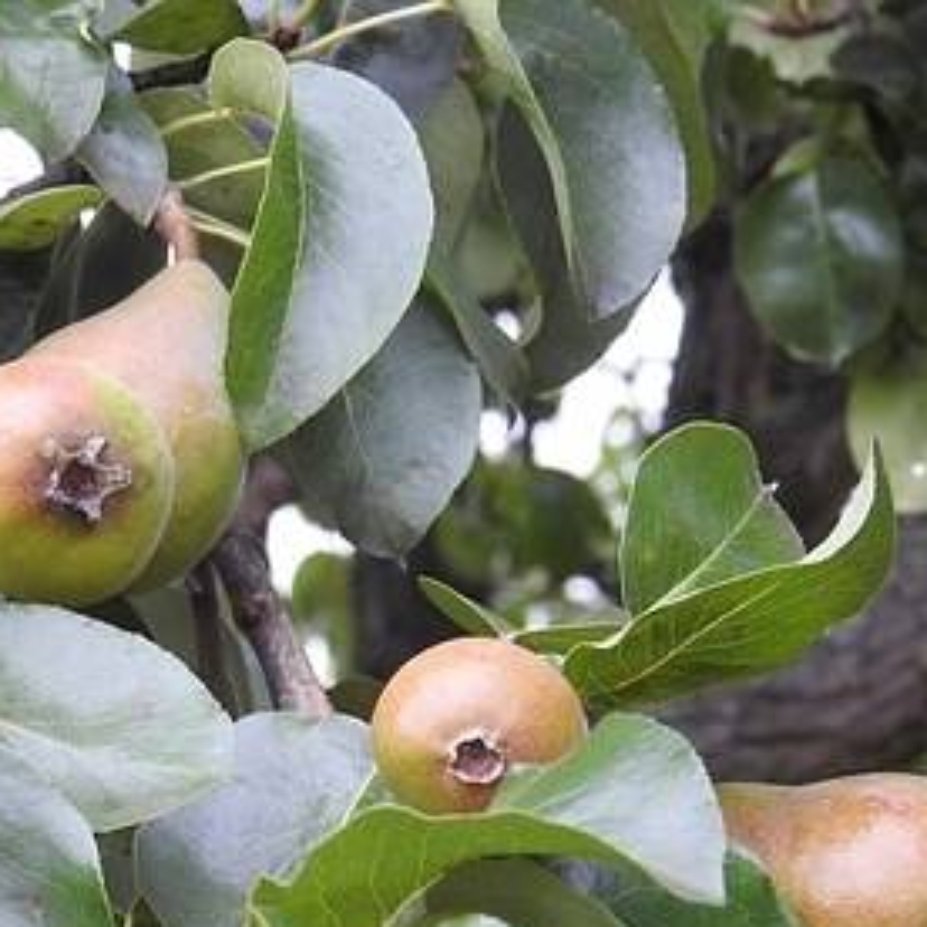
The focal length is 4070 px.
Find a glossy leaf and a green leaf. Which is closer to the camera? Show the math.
Glossy leaf: pixel (320, 236), depth ≈ 85.2 cm
Green leaf: pixel (525, 817), depth ≈ 72.1 cm
Depths: 72.1 < 85.2
Closer to the camera: green leaf
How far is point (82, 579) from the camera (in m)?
0.813
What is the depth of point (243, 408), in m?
0.835
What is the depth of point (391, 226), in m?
0.860
